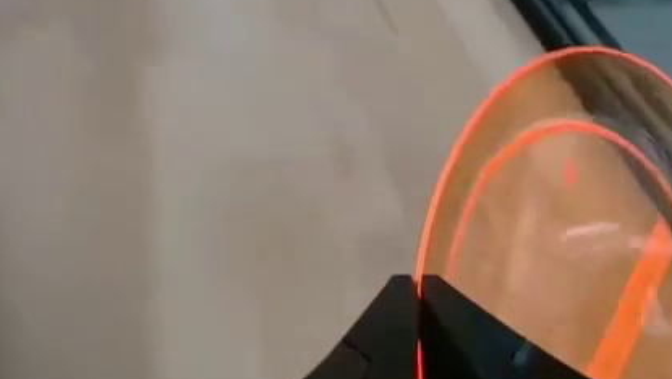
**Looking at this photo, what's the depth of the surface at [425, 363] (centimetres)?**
8.9

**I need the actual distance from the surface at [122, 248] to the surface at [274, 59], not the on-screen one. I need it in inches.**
6.4

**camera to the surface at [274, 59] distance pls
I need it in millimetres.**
354

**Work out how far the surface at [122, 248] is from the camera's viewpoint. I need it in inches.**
10.2

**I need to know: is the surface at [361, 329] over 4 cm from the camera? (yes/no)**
yes

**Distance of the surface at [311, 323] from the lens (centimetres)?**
23.9

